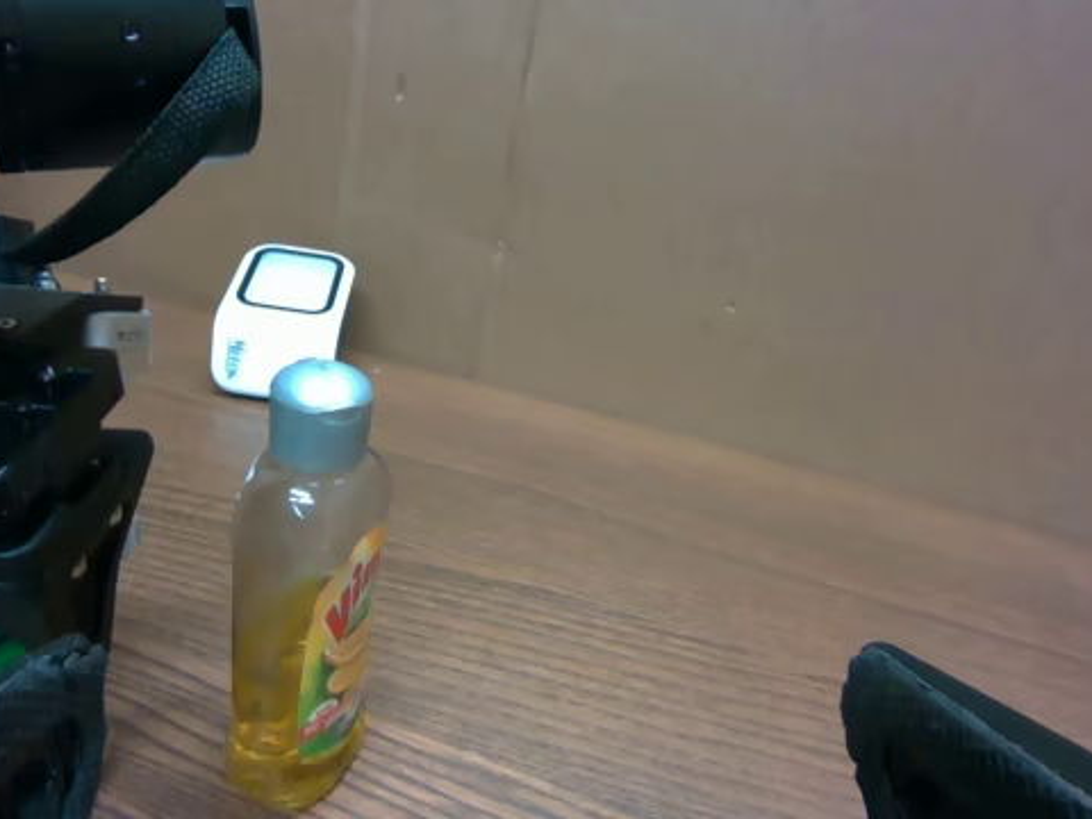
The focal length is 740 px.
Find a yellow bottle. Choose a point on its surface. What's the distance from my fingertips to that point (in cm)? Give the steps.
Where the fingertips would meet: at (489, 677), depth ≈ 9.5 cm
Yellow bottle: at (312, 604), depth ≈ 22.8 cm
Forward = object depth - fingertip depth = 22.8 - 9.5 = 13.3 cm
Right of the fingertips ≈ -5.5 cm
Down from the fingertips ≈ 2.6 cm
Distance = sqrt(forward^2 + right^2 + down^2) = sqrt(13.3^2 + (-5.5)^2 + 2.6^2) = 14.6 cm
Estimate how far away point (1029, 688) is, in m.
0.404
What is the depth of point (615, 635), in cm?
38.5
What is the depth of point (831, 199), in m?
0.534
